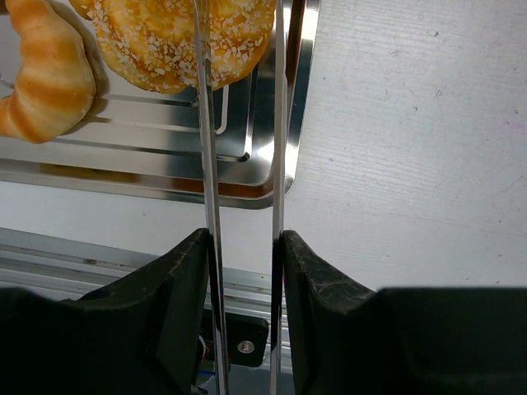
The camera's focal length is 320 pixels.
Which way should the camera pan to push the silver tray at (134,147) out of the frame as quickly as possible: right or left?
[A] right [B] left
[A] right
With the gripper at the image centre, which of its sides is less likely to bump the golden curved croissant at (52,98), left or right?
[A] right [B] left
[A] right
